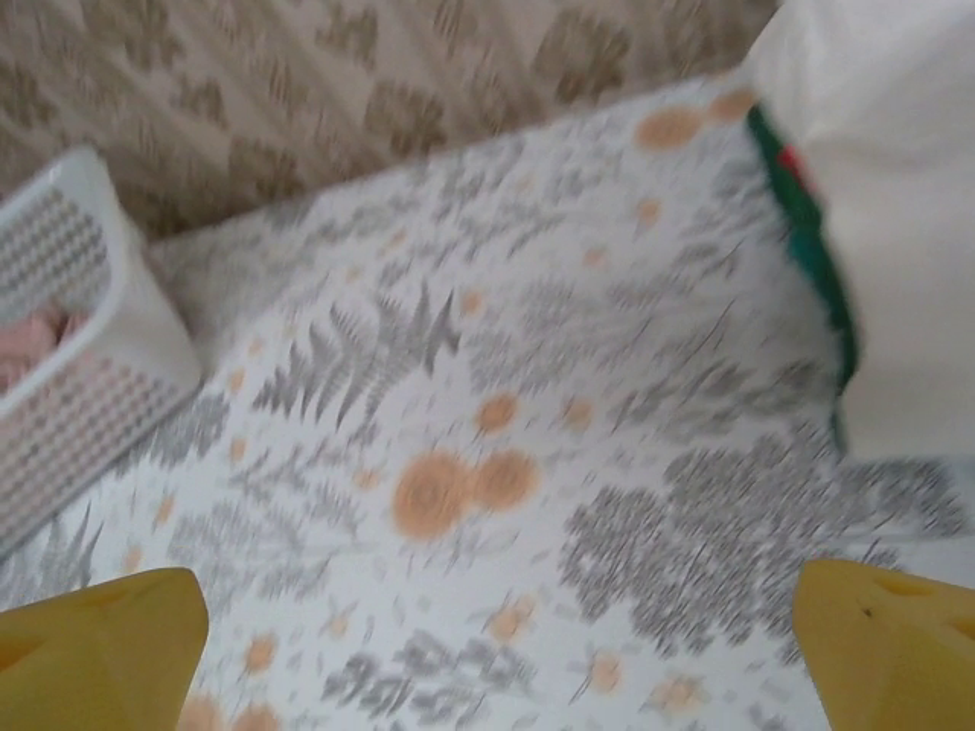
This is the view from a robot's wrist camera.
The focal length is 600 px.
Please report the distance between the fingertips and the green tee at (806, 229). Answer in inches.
9.8 inches
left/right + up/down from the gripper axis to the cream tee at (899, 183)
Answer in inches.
4.8 inches to the right / 1.8 inches up
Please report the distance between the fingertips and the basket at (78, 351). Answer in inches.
13.2 inches
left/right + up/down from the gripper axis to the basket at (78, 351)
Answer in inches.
9.1 inches to the left / 2.4 inches down
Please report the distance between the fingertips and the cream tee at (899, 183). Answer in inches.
6.8 inches
